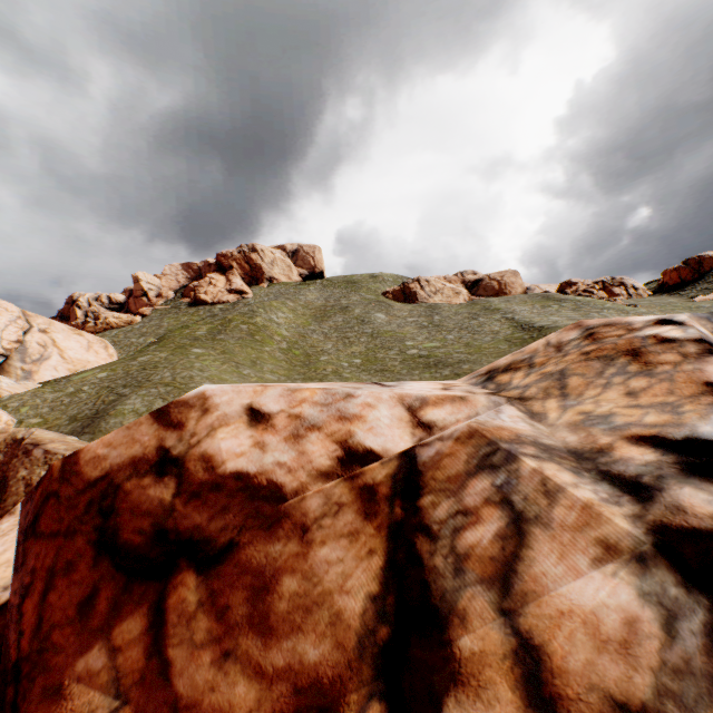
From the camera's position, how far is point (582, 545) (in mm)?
2885

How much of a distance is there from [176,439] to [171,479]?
503mm

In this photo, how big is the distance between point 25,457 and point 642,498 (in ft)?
62.9

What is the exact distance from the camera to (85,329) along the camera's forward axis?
194ft

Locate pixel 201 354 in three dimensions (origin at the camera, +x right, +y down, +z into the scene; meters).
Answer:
(-12.96, -0.14, 29.72)

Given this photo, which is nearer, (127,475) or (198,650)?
(198,650)

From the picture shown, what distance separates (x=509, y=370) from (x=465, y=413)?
1.94m

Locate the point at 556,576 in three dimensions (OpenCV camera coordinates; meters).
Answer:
(1.58, 1.74, 2.82)

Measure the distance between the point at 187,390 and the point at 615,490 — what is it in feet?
73.1

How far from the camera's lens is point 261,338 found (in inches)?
1505

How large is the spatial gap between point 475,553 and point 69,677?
4.21 metres

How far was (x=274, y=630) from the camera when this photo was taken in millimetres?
3268

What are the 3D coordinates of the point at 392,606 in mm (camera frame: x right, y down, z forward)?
(315, 2177, 3104)

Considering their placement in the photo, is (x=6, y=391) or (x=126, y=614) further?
(x=6, y=391)

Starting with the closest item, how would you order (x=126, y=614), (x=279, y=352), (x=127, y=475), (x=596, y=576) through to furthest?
1. (x=596, y=576)
2. (x=126, y=614)
3. (x=127, y=475)
4. (x=279, y=352)

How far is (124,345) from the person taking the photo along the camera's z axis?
5331 centimetres

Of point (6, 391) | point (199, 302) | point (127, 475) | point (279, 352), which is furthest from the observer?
point (199, 302)

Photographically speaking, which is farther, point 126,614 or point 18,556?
point 18,556

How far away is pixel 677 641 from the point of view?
7.82 feet

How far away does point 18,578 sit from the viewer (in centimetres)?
438

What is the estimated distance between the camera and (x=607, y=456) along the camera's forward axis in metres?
3.68

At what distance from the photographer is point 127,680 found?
3395mm

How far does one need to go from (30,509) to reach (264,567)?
3.52 meters
